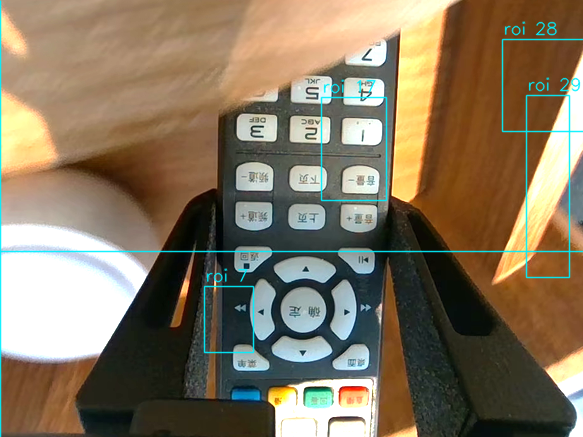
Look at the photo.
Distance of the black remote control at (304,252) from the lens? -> 106 mm
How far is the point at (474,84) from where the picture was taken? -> 167 mm
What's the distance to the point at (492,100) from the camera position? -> 159 mm
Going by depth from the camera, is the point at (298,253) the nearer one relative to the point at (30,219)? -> yes
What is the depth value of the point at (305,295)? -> 106 mm
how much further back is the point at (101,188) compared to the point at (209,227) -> 61 mm
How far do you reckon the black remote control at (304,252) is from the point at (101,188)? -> 95 mm
